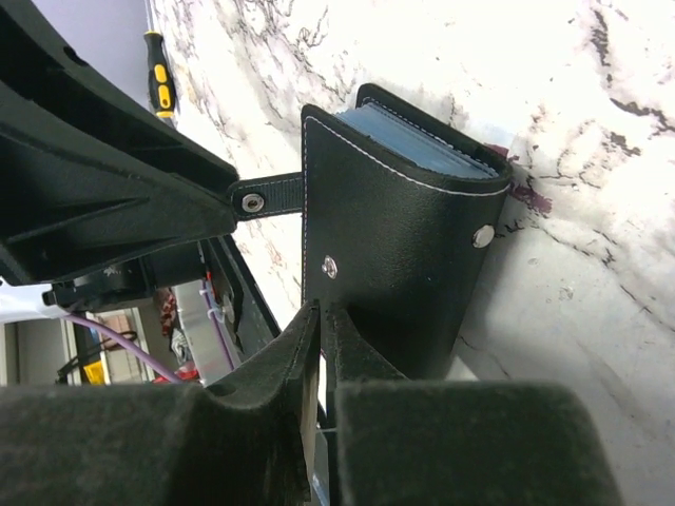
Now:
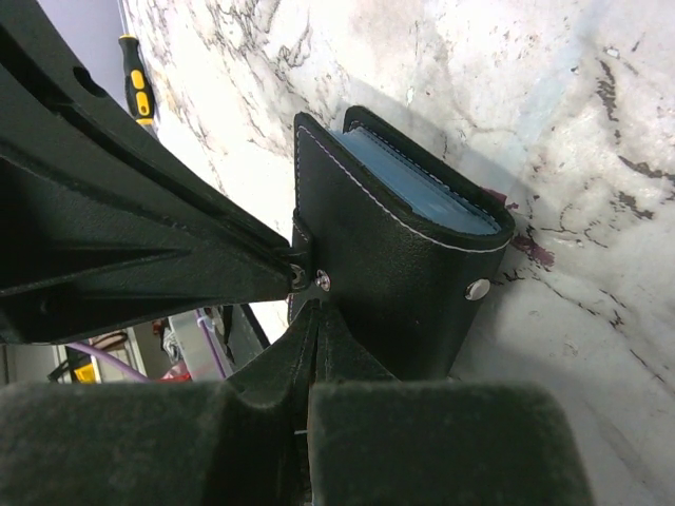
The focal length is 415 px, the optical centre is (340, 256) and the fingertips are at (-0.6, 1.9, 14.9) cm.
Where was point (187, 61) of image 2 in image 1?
[209, 51]
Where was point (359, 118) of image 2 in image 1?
[370, 94]
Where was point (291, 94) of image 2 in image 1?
[309, 73]
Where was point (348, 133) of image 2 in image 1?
[360, 108]
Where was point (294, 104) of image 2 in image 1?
[312, 83]
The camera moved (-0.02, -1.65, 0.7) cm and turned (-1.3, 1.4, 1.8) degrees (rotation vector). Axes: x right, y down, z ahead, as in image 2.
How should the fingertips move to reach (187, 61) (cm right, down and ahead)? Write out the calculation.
Match in image 1: (209, 51)
Lens distortion: small
Without the rotation = (209, 51) rotated by (1.3, -1.4, -1.8) degrees = (189, 42)
Shift in y = 42 − 61 = -19 px
Pixels from centre = 42 − 256 = -214 px
Depth = (focal length × move down − pixels from centre × move ahead) / shift = (415 × (-1.65) − (-214) × 0.7) / (-19) = (-684.75 − (-149.8)) / (-19) = -534.95 / (-19) = 28.2 cm
Right of the camera ≈ -10.6 cm
Down from the camera ≈ -13.4 cm
Offset = (right, down, depth) − fingertips = (-10.6, -13.4, 28.2) − (-0.6, 1.9, 14.9) = (-10.0, -15.3, 13.3) cm
Is that point where the fingertips would close? no
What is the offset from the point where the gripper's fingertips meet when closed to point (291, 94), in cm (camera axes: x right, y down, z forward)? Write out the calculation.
Match in image 1: (309, 73)
Lens distortion: small
Without the rotation = (309, 73) rotated by (1.3, -1.4, -1.8) degrees = (292, 62)
Shift in y = 62 − 94 = -32 px
Pixels from centre = 62 − 256 = -194 px
Depth = (focal length × move down − pixels from centre × move ahead) / shift = (415 × (-1.65) − (-194) × 0.7) / (-32) = (-684.75 − (-135.8)) / (-32) = -548.95 / (-32) = 17.2 cm
Right of the camera = (x − centre x) × depth / focal length = (291 − 340) × 17.2 / 415 = -2.0 cm
Down from the camera = (y − centre y) × depth / focal length = (94 − 256) × 17.2 / 415 = -6.7 cm
Offset = (right, down, depth) − fingertips = (-2.0, -6.7, 17.2) − (-0.6, 1.9, 14.9) = (-1.4, -8.6, 2.3) cm
Is that point where the fingertips would close? no
